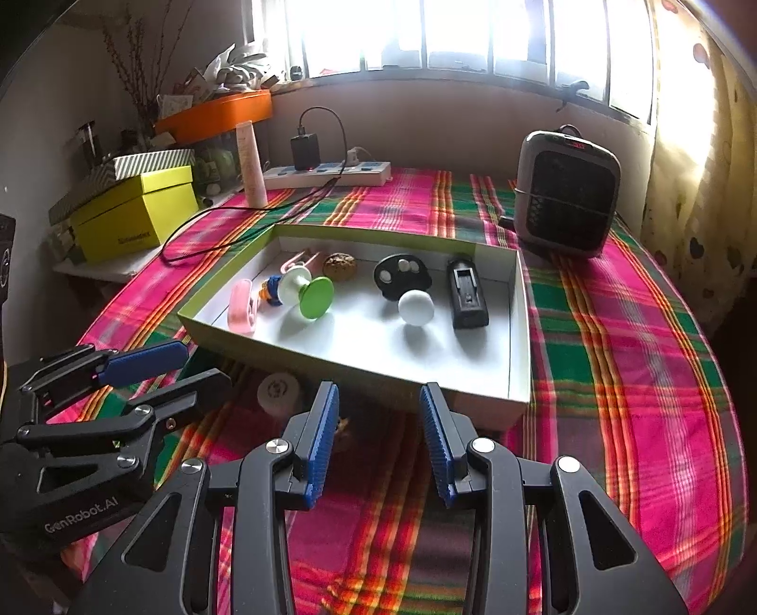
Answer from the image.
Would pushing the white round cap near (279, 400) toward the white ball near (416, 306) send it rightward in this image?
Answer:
yes
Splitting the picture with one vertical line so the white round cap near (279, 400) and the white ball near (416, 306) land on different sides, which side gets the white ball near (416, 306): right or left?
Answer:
right
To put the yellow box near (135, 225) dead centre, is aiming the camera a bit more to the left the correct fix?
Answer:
yes
